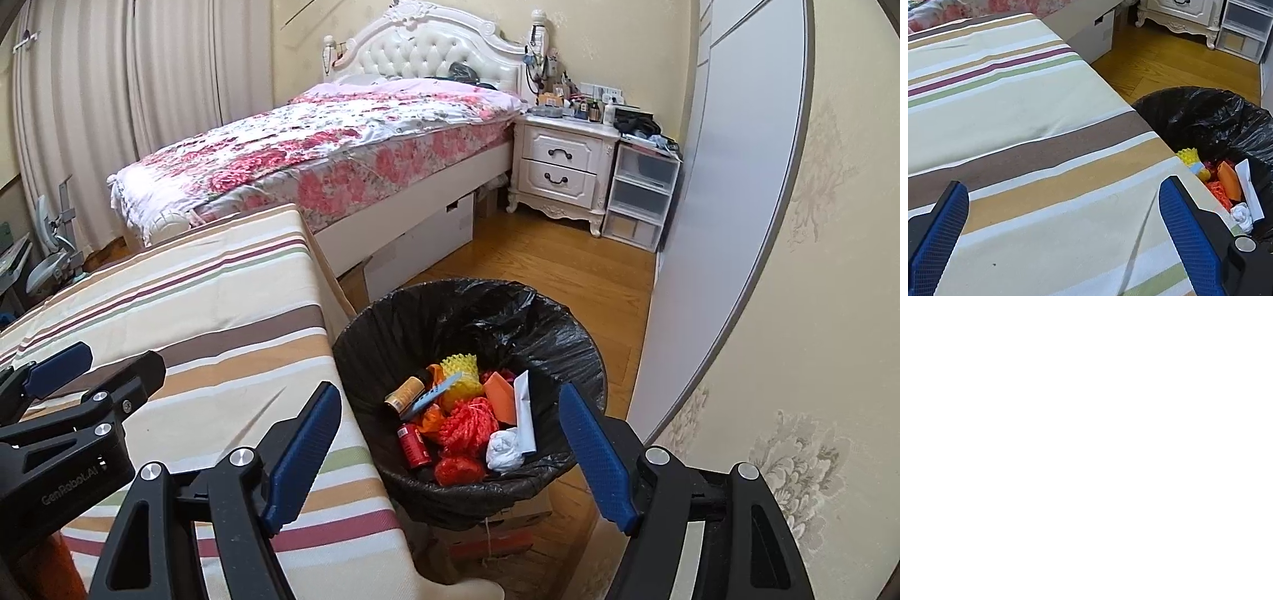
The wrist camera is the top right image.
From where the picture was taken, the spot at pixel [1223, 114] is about 0.433 m away.
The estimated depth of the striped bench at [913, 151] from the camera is 0.222 m.
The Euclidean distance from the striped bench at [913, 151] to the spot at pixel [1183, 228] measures 0.220 m.
